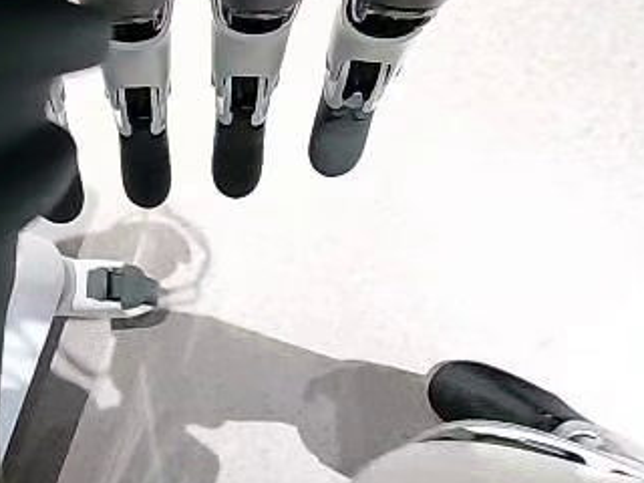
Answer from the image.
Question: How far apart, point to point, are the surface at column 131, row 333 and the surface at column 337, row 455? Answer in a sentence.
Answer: distance from the surface at column 131, row 333 to the surface at column 337, row 455 is roughly 29.6 centimeters

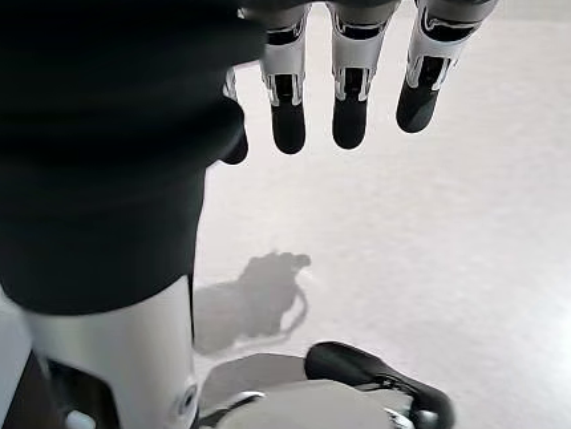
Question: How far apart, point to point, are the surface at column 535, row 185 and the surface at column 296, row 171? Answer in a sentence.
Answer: distance from the surface at column 535, row 185 to the surface at column 296, row 171 is roughly 39.2 centimeters

